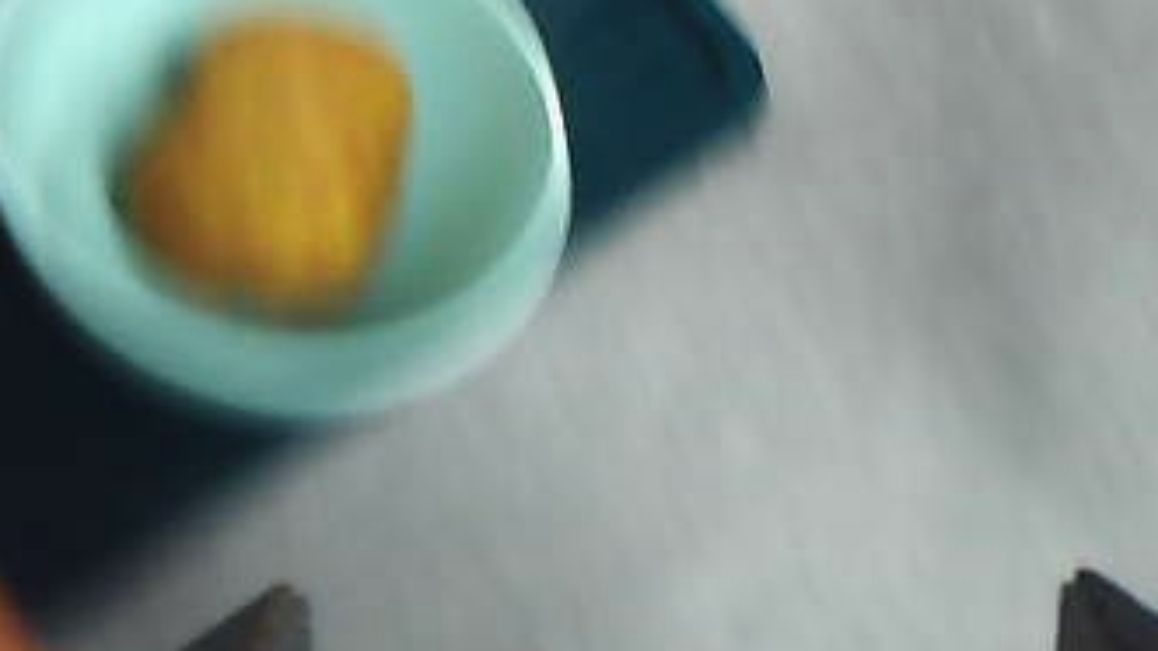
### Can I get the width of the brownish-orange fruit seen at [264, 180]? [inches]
About 2.2 in

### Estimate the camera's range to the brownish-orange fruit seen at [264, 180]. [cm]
About 34.6 cm

